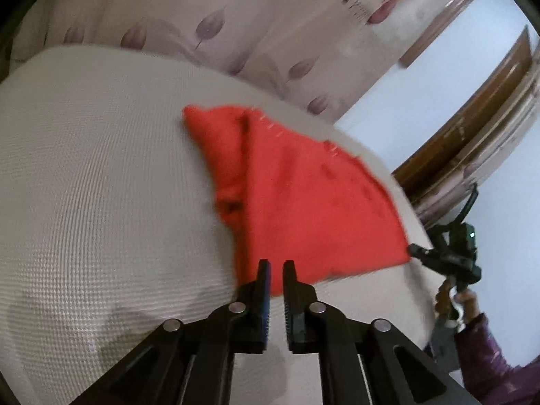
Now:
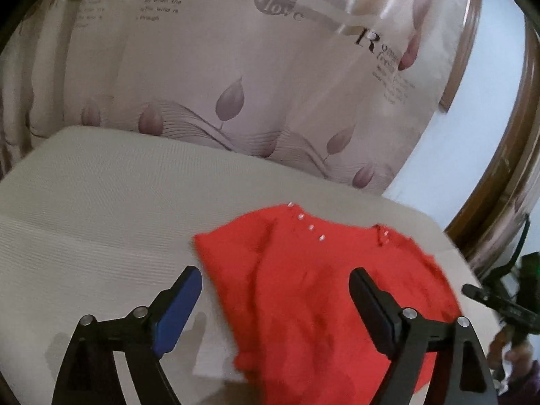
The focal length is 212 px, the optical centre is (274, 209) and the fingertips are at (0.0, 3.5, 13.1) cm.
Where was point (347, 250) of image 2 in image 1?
[301, 147]
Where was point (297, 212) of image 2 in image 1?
[261, 113]
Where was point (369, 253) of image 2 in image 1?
[321, 156]
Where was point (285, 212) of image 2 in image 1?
[251, 111]
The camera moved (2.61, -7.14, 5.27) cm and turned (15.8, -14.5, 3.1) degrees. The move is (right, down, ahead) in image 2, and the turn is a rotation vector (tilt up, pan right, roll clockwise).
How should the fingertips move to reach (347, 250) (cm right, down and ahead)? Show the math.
Same point in image 1: (301, 147)
Lens distortion: too large to triangulate
Estimated depth ≈ 28.3 cm
Right of the camera ≈ 10.4 cm
Down from the camera ≈ 5.8 cm
Offset = (right, down, depth) − fingertips = (10.4, 5.8, 28.3) − (0.0, 3.5, 13.1) = (10.4, 2.3, 15.2) cm
Between the fingers? no
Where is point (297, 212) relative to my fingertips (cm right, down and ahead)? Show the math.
Same point in image 1: (261, 113)
Lens distortion: too large to triangulate
Estimated depth ≈ 31.3 cm
Right of the camera = (x − centre x) × depth ÷ focal length = (297 − 274) × 31.3 ÷ 212 = 3.4 cm
Down from the camera = (y − centre y) × depth ÷ focal length = (212 − 209) × 31.3 ÷ 212 = 0.4 cm
Offset = (right, down, depth) − fingertips = (3.4, 0.4, 31.3) − (0.0, 3.5, 13.1) = (3.4, -3.1, 18.2) cm
Between the fingers? no
